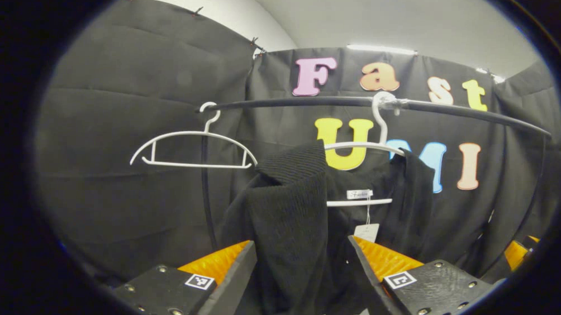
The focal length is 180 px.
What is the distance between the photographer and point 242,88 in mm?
1247

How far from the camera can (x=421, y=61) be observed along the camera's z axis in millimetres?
784

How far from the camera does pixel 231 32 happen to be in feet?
3.56

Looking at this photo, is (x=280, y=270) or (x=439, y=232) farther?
(x=439, y=232)

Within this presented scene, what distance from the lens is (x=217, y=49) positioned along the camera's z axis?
1.01 m

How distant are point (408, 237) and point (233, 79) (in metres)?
1.39

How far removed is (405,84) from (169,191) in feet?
5.21

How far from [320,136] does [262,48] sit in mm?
1218

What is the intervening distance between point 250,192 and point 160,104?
900 millimetres

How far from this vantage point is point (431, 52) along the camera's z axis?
5.032ft

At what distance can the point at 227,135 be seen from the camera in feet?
3.72

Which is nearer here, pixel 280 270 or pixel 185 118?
pixel 280 270

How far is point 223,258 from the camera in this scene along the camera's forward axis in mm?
113

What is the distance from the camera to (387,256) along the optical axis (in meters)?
0.09

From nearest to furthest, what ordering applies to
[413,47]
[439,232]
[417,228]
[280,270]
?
[280,270] → [417,228] → [439,232] → [413,47]

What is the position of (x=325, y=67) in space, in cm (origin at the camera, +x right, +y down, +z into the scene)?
(30.3, -72.0, 108.1)

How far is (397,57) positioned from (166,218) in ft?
6.22

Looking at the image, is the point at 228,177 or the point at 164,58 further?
the point at 228,177

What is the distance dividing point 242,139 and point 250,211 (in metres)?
1.05

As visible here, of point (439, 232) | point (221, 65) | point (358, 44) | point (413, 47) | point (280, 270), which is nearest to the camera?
point (280, 270)

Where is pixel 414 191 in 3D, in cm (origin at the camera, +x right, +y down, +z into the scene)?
(22.1, 6.7, 22.9)

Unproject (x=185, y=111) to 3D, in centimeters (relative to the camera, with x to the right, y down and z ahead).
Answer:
(-54.8, -28.6, 88.6)

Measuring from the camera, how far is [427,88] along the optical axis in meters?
0.77
